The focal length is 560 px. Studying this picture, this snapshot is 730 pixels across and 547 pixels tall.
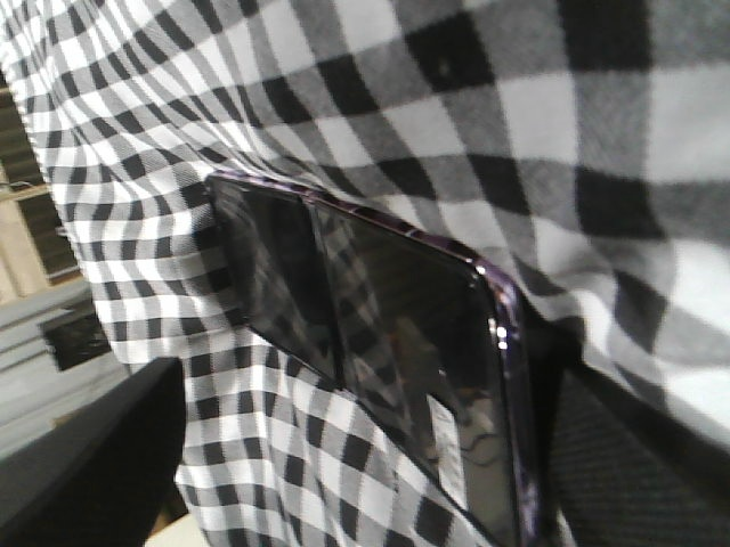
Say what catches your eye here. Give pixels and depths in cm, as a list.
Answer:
- phone [376,331]: 15.8 cm

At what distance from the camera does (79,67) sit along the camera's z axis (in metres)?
0.221

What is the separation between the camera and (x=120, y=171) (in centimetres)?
25.1

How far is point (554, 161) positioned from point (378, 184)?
0.149 ft

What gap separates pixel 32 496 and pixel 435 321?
86 millimetres

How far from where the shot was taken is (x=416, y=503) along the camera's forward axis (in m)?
0.168

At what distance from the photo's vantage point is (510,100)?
7.1 cm

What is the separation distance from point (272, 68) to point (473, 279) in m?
0.057

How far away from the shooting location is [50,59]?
243 millimetres

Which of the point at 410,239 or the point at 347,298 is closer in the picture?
the point at 410,239

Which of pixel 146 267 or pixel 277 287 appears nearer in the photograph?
pixel 277 287

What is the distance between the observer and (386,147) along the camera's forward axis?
0.326 ft

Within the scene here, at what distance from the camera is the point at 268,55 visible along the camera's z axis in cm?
10.6

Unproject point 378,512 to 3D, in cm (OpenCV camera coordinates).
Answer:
(0.4, 8.1, 18.0)

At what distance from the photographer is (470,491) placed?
0.144 metres

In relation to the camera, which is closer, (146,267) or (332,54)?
(332,54)

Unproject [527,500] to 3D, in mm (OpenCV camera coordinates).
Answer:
(36, 56, 129)

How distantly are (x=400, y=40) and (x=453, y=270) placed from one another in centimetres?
5.3
